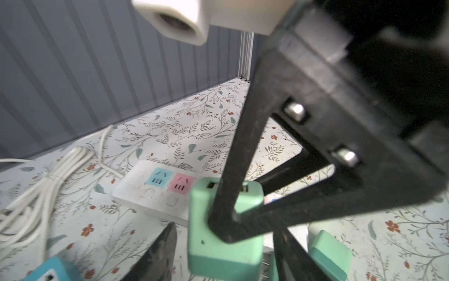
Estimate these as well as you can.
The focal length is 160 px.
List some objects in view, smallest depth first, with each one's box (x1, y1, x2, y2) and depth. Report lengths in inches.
- green plastic block: [188, 177, 264, 281]; 3.2 in
- blue box: [23, 256, 83, 281]; 7.2 in
- green plastic block: [309, 230, 352, 281]; 7.8 in
- white power strip: [112, 160, 308, 251]; 10.0 in

